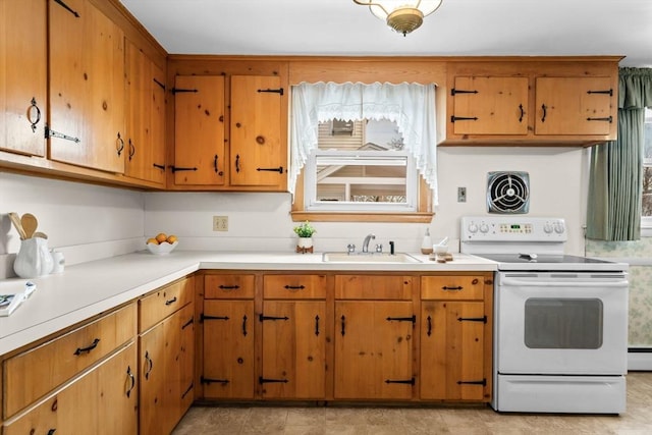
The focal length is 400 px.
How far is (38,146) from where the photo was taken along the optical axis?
1.49 meters

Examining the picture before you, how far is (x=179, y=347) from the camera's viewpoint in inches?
84.8

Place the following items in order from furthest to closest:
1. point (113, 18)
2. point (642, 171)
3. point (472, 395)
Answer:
point (642, 171)
point (472, 395)
point (113, 18)

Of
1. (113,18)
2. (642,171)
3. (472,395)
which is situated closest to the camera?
(113,18)

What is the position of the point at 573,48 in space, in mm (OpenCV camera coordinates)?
(1594, -1091, 2598)

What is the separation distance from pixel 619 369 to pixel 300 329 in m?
1.89

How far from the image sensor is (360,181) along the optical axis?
315 cm

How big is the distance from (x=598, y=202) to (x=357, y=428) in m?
2.35

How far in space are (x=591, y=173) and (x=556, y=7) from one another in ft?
4.63

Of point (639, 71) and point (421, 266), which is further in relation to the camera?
point (639, 71)

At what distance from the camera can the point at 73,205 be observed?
2.21m

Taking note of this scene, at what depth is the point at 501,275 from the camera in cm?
236

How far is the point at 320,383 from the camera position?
2424 mm

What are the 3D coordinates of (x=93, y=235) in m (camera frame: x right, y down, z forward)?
(-1.38, 0.11, 2.38)

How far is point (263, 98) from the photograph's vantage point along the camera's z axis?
2.74m

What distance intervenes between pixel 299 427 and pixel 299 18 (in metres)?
2.28

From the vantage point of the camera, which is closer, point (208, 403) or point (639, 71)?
point (208, 403)

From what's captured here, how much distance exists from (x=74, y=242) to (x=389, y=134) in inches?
88.0

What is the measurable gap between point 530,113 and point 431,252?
1.15 meters

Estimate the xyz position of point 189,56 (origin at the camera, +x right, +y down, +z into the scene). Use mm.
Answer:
(-926, -1096, 2740)

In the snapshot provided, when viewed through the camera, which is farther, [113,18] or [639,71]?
[639,71]

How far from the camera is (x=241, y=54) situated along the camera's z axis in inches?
107

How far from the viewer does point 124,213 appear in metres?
2.75
